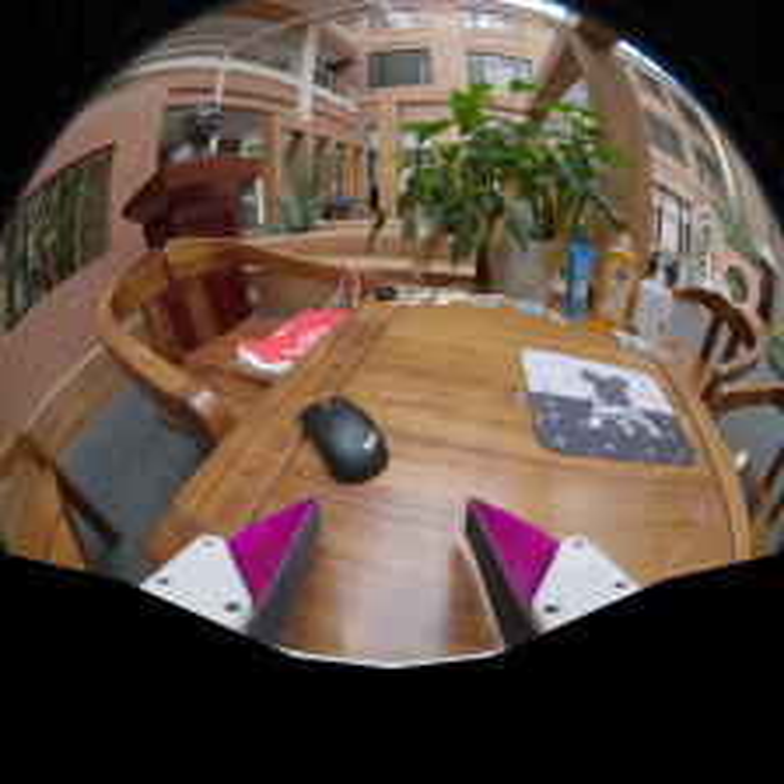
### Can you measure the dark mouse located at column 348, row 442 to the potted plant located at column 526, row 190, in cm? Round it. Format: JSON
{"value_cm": 108}

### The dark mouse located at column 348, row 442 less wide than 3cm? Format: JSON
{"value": false}

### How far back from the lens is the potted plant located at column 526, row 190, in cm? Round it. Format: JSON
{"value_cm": 83}

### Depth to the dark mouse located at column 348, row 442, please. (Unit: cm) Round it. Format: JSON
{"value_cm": 25}

